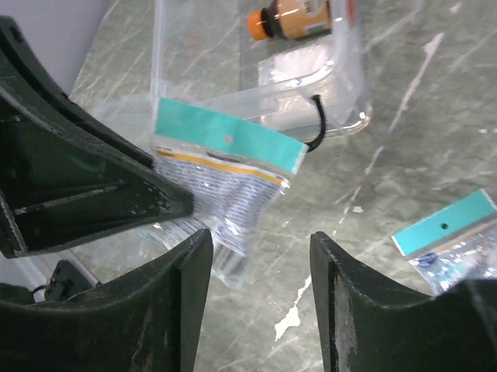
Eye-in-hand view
How far is the orange-capped bottle located at column 292, row 17 beyond where the jaws currently end, along the gripper axis? Measure in inches. Number only. Answer: 10.1
How far is the teal header located at column 230, row 136 beyond where the jaws currently end, along the gripper axis? Measure in inches. Number only. Answer: 2.0
Do you need to move left to be aligned with the teal header located at column 230, row 136? Yes or no? Answer: Yes.
Is the gripper more to the left than the orange-capped bottle located at column 292, row 17 is? Yes or no? Answer: Yes.
